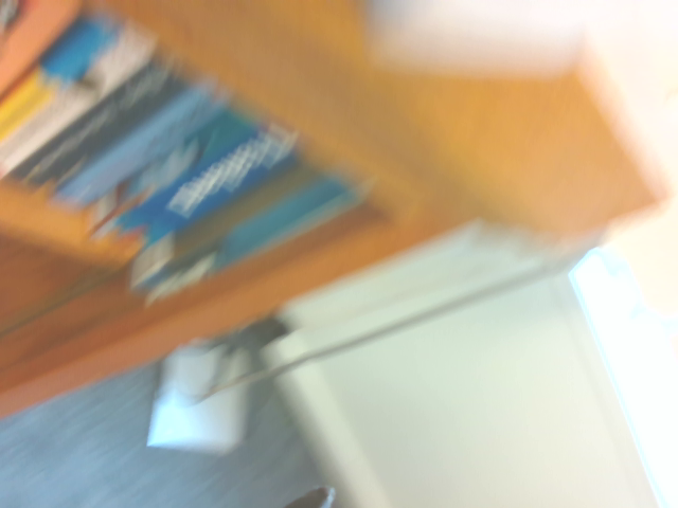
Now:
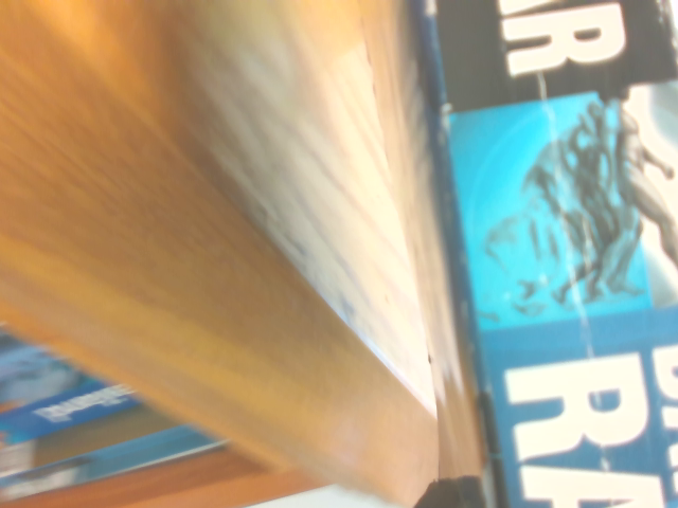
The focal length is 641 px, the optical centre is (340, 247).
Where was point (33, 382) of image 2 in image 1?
[164, 168]
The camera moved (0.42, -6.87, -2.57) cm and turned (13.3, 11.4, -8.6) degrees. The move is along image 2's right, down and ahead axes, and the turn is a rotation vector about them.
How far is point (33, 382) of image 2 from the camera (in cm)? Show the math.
Same point in image 1: (164, 168)
Lens distortion: small
With the camera's turn undone = (164, 168) rotated by (-13.3, -11.4, 8.6) degrees = (22, 280)
Disparity in y = 280 - 382 = -102 px
Pixels from centre = 280 - 247 = 33 px
Depth = (focal length * move down - pixels from centre * move ahead) / disparity = (641 * (-6.87) - 33 * (-2.57)) / (-102) = (-4403.67 - (-84.81)) / (-102) = -4318.86 / (-102) = 42.3 cm
